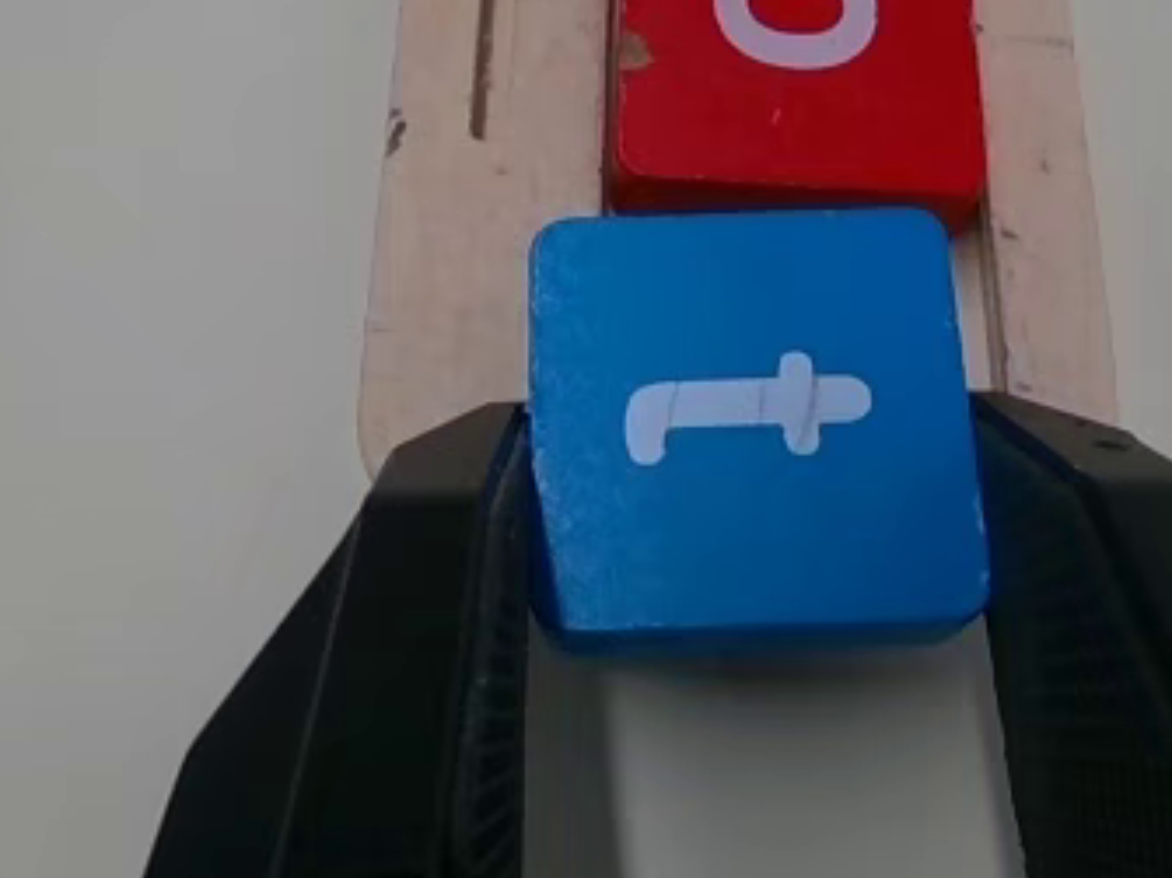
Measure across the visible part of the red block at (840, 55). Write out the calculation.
Actual span: about 3.2 cm
Edge pixels: (615, 43), (979, 63)
Span in pixels = sqrt((979 - 615)^2 + (63 - 43)^2) = 365 px
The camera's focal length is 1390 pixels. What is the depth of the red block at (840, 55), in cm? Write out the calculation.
Distance from the camera = focal length * actual span / span in pixels = 1390 * 3.2 / 365 = 12.2 cm
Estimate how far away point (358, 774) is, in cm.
6.3
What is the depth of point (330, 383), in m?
0.12
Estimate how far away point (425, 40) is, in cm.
12.7
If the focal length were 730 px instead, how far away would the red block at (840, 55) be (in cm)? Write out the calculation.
Distance from the camera = focal length * actual span / span in pixels = 730 * 3.2 / 365 = 6.4 cm
